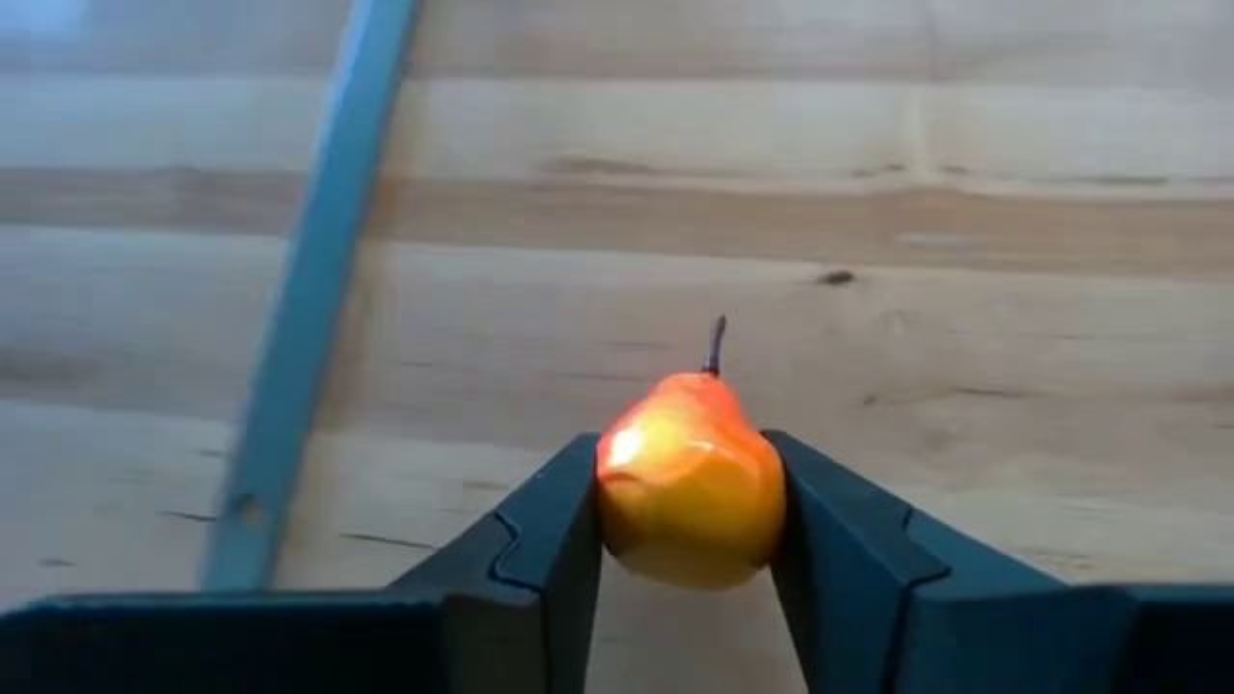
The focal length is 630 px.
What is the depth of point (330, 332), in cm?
13.3
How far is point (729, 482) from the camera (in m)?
0.082
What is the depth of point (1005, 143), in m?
0.128
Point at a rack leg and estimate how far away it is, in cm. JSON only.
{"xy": [309, 290], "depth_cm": 13.7}
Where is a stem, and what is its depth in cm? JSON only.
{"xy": [714, 353], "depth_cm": 12.2}
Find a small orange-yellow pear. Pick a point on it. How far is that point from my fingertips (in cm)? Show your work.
Where the fingertips would meet: pixel (689, 453), depth ≈ 10.9 cm
Small orange-yellow pear: pixel (689, 490), depth ≈ 8.1 cm
Ahead = object depth - fingertip depth = 8.1 - 10.9 = -2.8 cm
Right of the fingertips ≈ -0.3 cm
Down from the fingertips ≈ 0.0 cm
Distance = sqrt(ahead^2 + right^2 + down^2) = sqrt((-2.8)^2 + (-0.3)^2 + 0.0^2) = 2.8 cm
